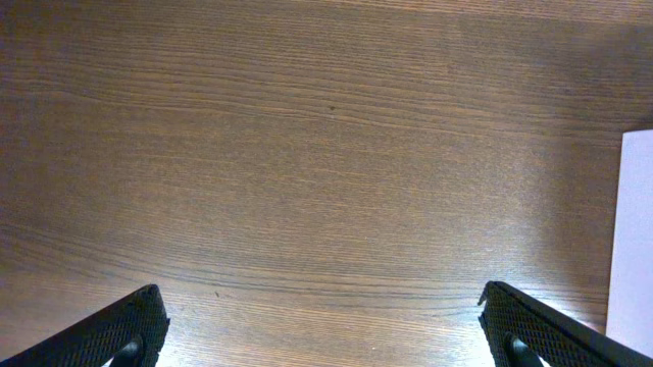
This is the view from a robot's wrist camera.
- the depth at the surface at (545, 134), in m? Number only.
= 0.291
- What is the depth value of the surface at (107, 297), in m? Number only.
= 0.323
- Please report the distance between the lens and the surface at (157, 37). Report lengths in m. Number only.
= 0.305
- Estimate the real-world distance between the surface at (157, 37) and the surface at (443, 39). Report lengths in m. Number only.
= 0.261
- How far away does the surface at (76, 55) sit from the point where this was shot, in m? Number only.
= 0.310
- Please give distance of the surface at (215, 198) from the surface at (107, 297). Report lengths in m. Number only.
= 0.149
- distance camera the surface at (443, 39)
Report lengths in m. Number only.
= 0.291
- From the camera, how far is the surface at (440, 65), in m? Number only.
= 0.293
